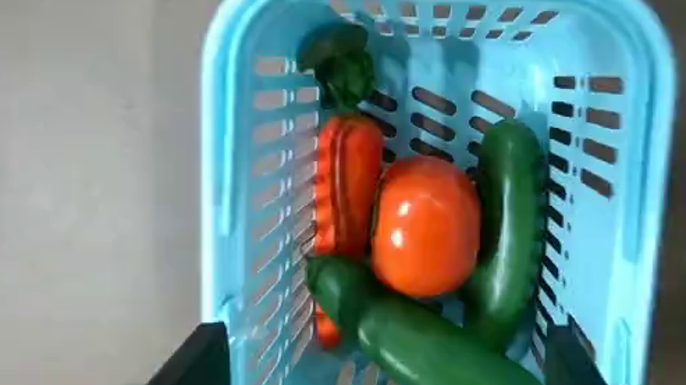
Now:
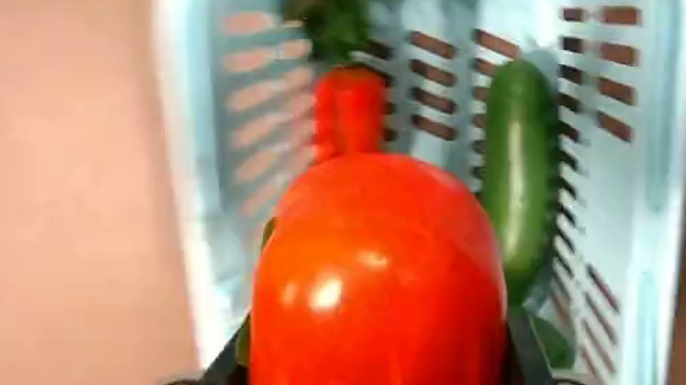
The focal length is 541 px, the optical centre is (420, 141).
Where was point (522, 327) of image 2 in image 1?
on the gripper
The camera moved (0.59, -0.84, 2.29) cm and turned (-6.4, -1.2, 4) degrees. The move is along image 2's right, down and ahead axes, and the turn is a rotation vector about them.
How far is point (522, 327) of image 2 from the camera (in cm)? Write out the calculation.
Same point in image 1: it moves with the camera, so can't triangulate
Depth ≈ 13.7 cm
